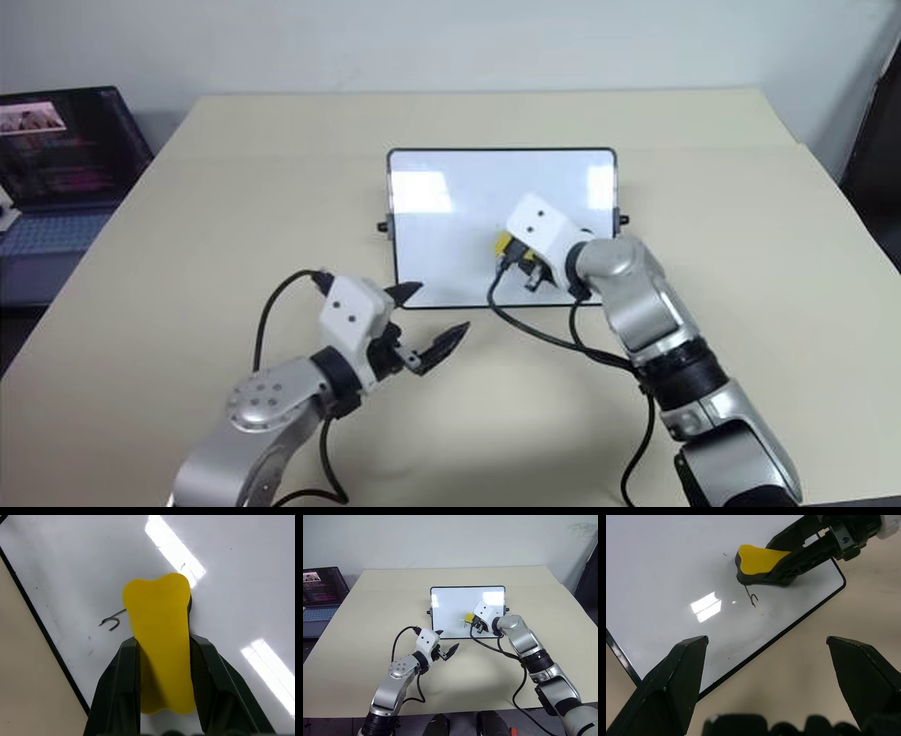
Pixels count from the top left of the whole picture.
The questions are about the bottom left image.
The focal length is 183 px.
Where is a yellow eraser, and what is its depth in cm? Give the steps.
Location: (159, 638)
Edge pixels: (154, 580), (171, 710)
Size in the image = √((171 − 154)² + (710 − 580)²) = 131 px
Actual size ≈ 6.5 cm
Depth = focal length × actual size / size in the image = 183 × 6.5 / 131 = 9.1 cm
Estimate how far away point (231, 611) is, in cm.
10.6
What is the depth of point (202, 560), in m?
0.11
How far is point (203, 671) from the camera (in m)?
0.07
